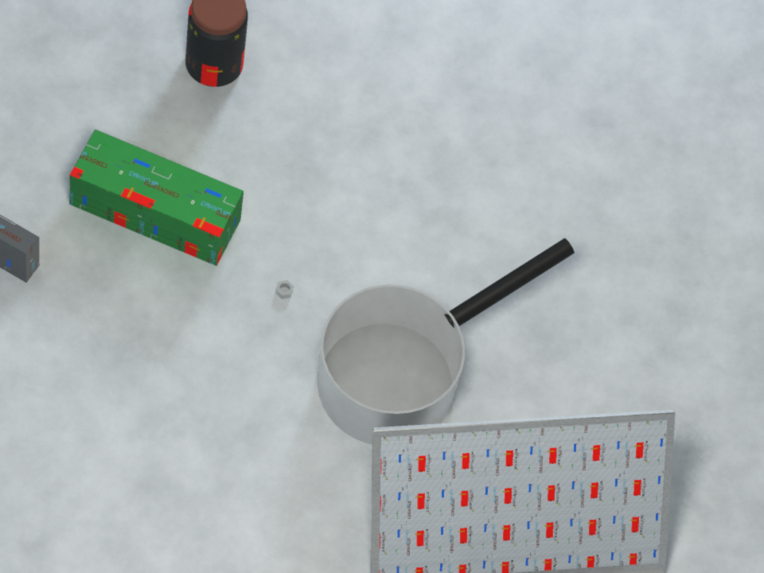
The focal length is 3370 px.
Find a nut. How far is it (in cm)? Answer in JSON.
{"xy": [284, 285], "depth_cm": 407.8}
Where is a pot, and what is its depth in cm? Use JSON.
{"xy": [404, 351], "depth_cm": 405.1}
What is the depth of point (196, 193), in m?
4.047
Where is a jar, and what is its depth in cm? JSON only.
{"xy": [216, 40], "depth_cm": 410.5}
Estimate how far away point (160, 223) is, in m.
4.054
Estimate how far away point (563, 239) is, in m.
4.009
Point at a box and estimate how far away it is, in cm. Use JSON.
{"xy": [155, 197], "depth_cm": 404.0}
